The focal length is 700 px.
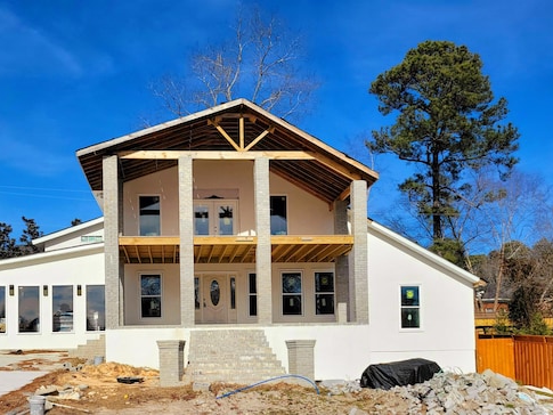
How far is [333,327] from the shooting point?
2120 cm

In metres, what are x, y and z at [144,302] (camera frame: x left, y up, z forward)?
(4.89, -3.52, 25.58)

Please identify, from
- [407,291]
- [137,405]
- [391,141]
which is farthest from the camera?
[391,141]

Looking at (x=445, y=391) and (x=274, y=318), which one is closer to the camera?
(x=445, y=391)

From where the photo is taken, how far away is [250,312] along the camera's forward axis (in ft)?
85.7

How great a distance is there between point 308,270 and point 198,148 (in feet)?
20.5

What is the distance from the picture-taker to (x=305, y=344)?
19.4m

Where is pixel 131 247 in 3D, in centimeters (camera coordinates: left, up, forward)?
(466, -130, 2226)

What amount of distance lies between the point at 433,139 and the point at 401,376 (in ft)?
74.5

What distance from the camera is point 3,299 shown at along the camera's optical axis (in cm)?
2621

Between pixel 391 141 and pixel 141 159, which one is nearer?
pixel 141 159

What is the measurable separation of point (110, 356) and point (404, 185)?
23.8m

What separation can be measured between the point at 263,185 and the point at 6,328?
11868 millimetres

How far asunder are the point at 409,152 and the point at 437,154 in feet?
5.22

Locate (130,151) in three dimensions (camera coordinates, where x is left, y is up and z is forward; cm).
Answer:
(456, 176, 2161)

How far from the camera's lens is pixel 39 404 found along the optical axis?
41.3ft

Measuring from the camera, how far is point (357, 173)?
22726 millimetres

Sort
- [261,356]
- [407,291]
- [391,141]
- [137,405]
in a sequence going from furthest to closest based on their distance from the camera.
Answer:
[391,141] → [407,291] → [261,356] → [137,405]

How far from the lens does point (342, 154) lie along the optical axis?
72.9 ft

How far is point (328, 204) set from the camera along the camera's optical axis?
85.9ft

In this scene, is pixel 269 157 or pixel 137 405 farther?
pixel 269 157

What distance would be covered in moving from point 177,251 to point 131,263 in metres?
2.98

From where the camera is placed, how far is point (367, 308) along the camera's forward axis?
22.1m
